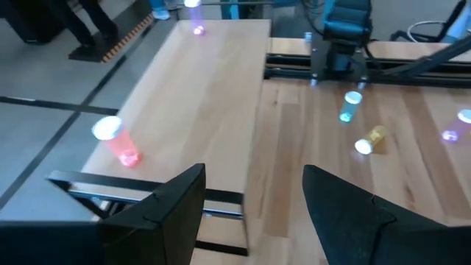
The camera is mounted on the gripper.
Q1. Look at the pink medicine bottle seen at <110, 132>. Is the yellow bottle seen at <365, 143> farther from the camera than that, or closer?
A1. farther

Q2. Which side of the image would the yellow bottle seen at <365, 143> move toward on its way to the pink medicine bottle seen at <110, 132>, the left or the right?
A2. left

